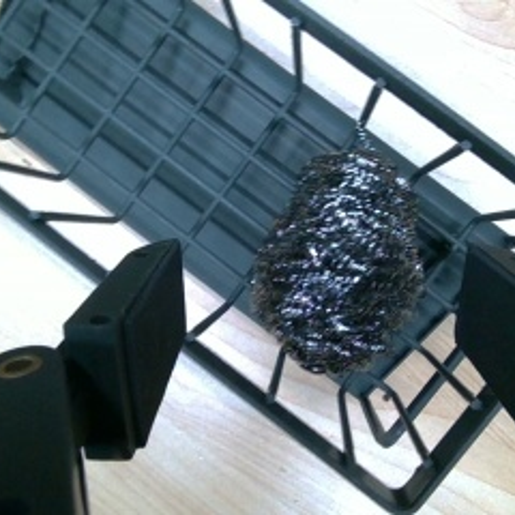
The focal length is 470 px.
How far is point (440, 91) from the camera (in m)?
0.214
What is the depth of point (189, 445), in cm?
22.9
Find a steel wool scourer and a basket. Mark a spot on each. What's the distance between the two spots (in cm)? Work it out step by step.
Steel wool scourer: pixel (340, 262), depth ≈ 12.6 cm
Basket: pixel (151, 119), depth ≈ 19.6 cm
Offset across the image ≈ 9.2 cm
Depth offset = 19.6 - 12.6 = 7.0 cm
Straight-line distance = sqrt(offset across the image^2 + depth offset^2) = sqrt(9.2^2 + 7.0^2) = 11.6 cm
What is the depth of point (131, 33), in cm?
19.8
